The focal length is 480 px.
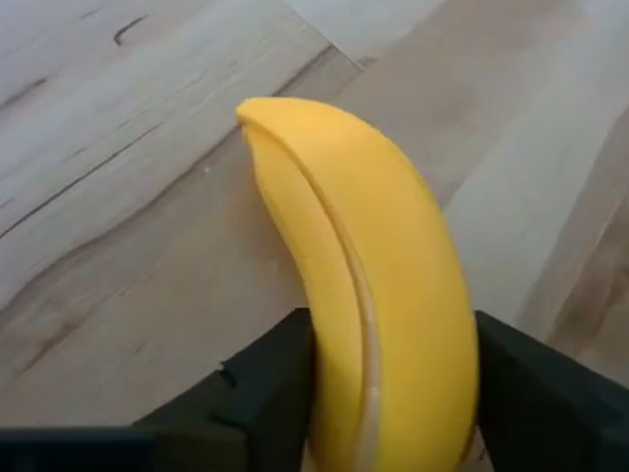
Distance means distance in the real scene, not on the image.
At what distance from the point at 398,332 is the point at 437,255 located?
0.017m

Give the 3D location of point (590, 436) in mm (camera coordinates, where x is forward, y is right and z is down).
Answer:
(56, 34, 25)

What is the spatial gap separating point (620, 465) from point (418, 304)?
40mm

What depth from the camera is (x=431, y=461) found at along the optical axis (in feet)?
0.265

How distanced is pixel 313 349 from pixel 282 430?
0.022 meters

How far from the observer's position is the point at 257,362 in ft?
0.256

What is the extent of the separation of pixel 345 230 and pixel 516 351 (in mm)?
37

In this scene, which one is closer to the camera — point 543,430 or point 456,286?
point 543,430

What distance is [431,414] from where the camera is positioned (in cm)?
8.1

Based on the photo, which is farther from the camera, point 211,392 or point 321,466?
point 321,466

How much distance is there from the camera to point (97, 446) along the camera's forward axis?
3.6 centimetres

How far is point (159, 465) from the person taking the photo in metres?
0.038

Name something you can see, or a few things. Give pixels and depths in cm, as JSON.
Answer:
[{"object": "yellow banana", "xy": [371, 273], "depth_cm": 8.5}]

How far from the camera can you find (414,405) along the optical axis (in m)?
0.080

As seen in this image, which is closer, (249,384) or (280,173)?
(249,384)

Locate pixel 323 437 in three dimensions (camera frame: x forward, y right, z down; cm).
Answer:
(8.9, 0.2, 3.8)

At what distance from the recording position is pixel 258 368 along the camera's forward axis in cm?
7.5

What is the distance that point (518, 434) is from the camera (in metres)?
0.075
